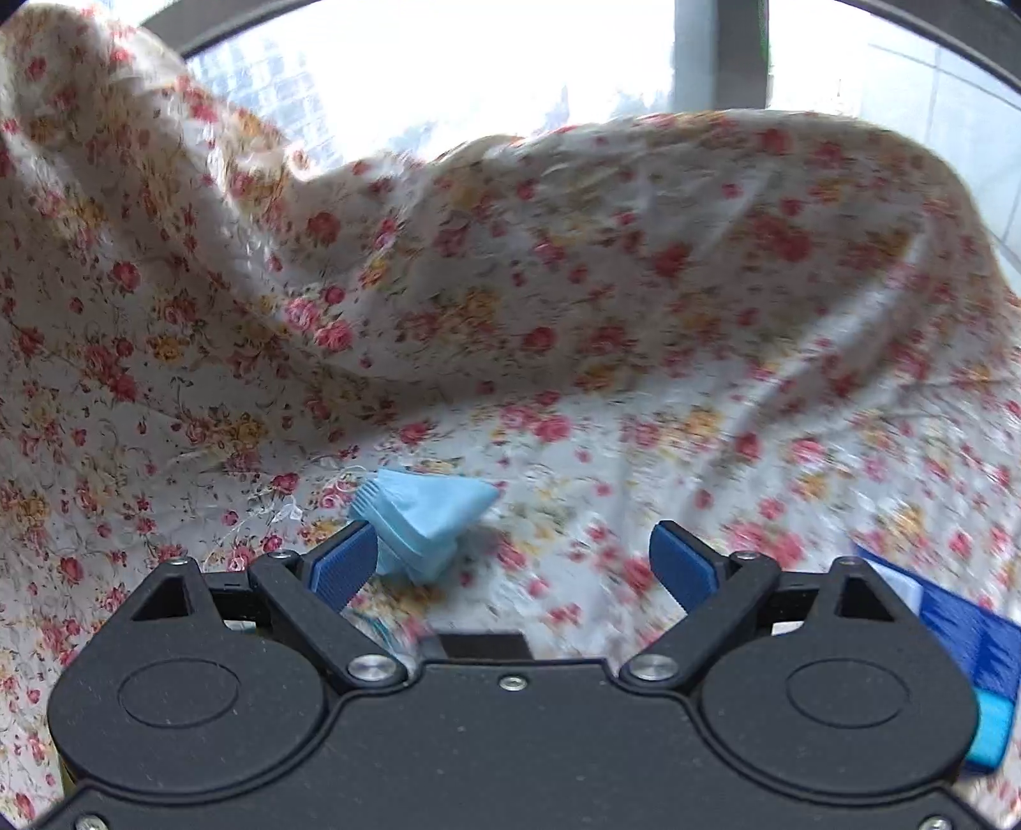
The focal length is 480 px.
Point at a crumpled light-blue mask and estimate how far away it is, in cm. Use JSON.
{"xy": [425, 518], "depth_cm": 25.2}
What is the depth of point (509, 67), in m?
0.447
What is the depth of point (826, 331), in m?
0.316
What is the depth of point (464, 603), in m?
0.267
